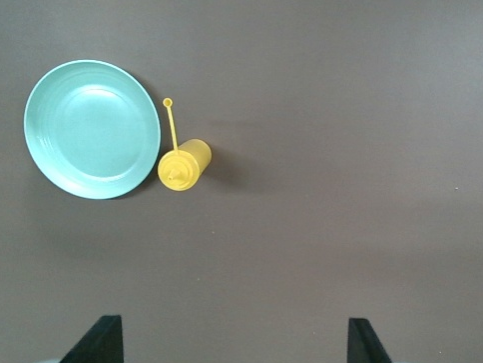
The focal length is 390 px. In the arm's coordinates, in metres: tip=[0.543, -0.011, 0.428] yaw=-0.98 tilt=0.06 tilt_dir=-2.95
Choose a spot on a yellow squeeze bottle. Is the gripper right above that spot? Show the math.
Yellow squeeze bottle: pixel (183, 164)
Spot straight below the gripper: (260, 176)
Gap right in the image ≈ -0.082 m
Gap up in the image ≈ 0.037 m
Image right, in the arm's axes = (cos(yaw), sin(yaw)) = (cos(-0.98), sin(-0.98)) = (0.557, -0.830)
Image up, in the arm's axes = (-sin(yaw), cos(yaw)) = (0.830, 0.557)
Move = gap right × image right + gap up × image up = -0.082 × (0.557, -0.830) + 0.037 × (0.830, 0.557) = (-0.015, 0.089) m
New position = tip + move = (0.543, -0.011) + (-0.015, 0.089) = (0.528, 0.078) m
Length of the move = √((-0.015)² + 0.089²) = 0.090 m
Lined up (within 0.02 m)? 0.090 ≥ 0.02, so no
